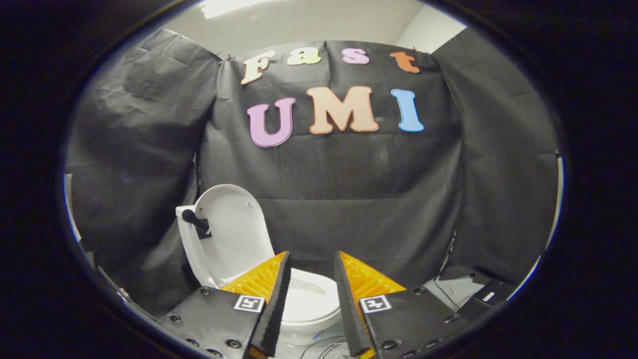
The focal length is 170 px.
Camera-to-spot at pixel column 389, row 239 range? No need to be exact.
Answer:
779mm
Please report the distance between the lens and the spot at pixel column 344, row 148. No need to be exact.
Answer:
818mm
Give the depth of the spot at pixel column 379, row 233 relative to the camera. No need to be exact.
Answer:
793mm
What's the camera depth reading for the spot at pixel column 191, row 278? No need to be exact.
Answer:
544mm
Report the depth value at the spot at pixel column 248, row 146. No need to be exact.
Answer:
907mm
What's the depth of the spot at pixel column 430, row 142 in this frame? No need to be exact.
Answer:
732mm
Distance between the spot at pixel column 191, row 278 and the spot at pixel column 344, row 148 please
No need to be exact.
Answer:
1129mm
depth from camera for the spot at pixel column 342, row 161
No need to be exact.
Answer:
824mm
